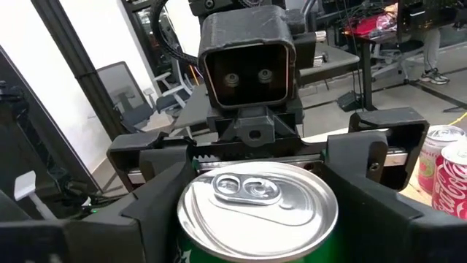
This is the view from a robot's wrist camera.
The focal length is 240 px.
the silver lid located at x=257, y=211 depth estimate = 0.08 m
